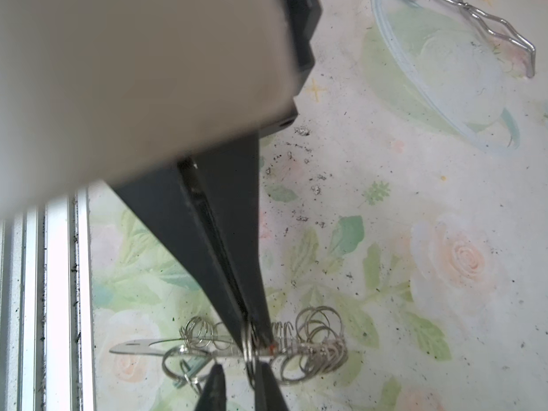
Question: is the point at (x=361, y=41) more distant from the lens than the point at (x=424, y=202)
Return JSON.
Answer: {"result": true}

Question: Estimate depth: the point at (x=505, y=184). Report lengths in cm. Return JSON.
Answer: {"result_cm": 38.3}

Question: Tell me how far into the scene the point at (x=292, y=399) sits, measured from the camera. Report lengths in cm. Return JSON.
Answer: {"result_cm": 26.5}

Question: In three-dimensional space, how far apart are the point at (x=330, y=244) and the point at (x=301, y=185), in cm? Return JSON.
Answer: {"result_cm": 6.7}

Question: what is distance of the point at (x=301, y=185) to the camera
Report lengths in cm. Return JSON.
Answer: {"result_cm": 33.5}

